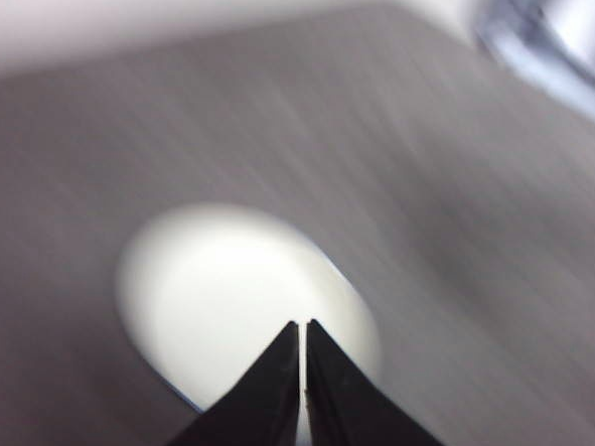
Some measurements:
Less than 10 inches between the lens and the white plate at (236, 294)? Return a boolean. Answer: false
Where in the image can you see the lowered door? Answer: No lowered door in view, so I can't say.
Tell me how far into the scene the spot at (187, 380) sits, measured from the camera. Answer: About 14.6 inches.
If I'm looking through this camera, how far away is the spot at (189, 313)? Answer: I'd say 16.0 inches.
